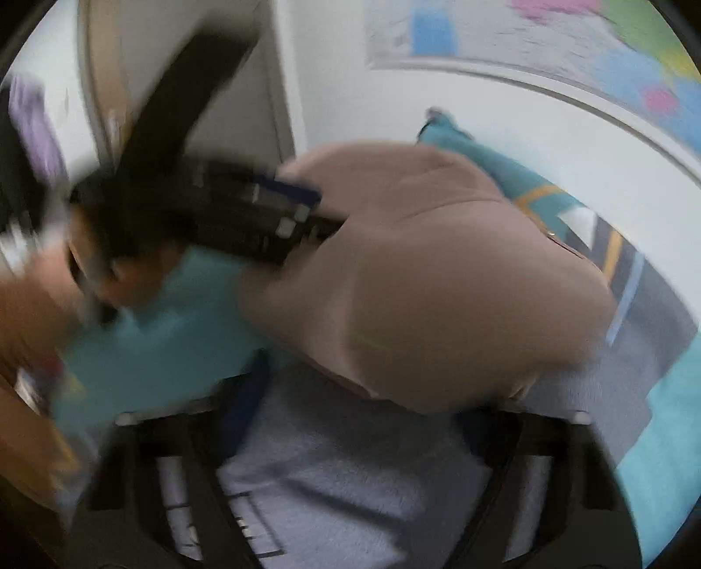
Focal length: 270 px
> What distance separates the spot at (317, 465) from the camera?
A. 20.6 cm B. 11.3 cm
B. 11.3 cm
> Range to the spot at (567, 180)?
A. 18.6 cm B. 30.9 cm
A. 18.6 cm
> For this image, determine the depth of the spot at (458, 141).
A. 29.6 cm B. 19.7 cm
A. 29.6 cm
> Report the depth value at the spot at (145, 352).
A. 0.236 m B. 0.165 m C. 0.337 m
B. 0.165 m
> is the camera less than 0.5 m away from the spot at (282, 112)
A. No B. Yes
A. No
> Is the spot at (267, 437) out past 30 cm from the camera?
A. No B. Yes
A. No
